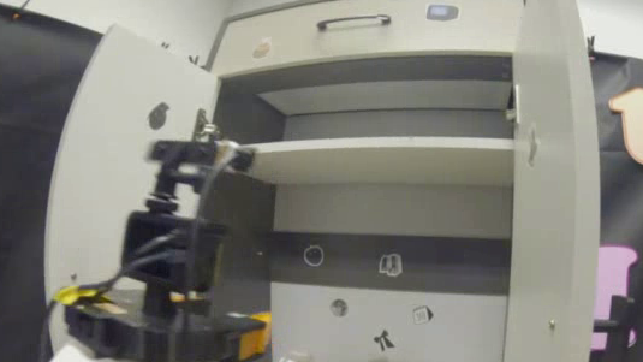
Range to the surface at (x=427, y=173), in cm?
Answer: It's 60.1 cm away.
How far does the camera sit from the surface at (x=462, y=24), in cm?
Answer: Roughly 49.5 cm.
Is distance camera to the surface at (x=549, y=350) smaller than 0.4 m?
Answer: Yes.
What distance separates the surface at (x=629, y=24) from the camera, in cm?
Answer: About 88.8 cm.
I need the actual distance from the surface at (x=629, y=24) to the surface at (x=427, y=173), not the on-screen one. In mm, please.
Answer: Just about 1048 mm.
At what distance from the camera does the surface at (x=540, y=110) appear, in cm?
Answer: Depth: 27.5 cm.
